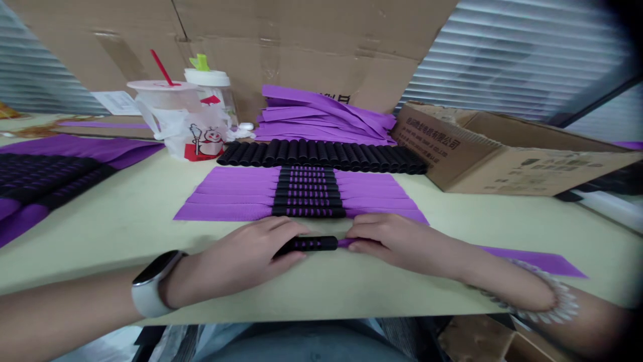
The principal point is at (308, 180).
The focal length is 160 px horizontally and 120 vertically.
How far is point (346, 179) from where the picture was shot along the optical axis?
0.323 m

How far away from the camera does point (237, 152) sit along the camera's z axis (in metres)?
0.377

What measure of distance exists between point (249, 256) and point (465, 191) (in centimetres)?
43.6

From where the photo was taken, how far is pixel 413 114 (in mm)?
446

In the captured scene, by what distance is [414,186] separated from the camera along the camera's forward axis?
36.3 centimetres

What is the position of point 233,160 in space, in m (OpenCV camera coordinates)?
(-0.164, -0.057, 0.344)

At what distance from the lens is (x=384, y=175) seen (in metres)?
0.370

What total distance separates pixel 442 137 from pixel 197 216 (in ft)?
1.695

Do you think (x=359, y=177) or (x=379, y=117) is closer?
(x=359, y=177)

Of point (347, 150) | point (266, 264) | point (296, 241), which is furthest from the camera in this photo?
point (347, 150)

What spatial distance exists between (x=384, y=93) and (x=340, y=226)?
0.519m

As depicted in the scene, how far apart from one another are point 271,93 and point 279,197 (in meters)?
0.349

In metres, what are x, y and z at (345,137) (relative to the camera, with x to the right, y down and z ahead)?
(0.113, -0.177, 0.493)

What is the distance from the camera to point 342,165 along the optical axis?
0.361m

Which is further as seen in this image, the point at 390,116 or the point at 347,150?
the point at 390,116

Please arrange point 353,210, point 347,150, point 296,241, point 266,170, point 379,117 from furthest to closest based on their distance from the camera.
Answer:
point 379,117, point 347,150, point 266,170, point 353,210, point 296,241

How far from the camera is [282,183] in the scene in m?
0.296

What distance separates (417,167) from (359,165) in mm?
146

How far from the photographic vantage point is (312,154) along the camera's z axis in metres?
0.358

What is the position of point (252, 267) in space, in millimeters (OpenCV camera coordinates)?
(-54, 110, 151)

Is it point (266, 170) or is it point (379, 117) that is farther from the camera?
point (379, 117)

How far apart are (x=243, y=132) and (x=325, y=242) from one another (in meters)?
0.418

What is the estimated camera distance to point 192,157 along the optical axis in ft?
1.126
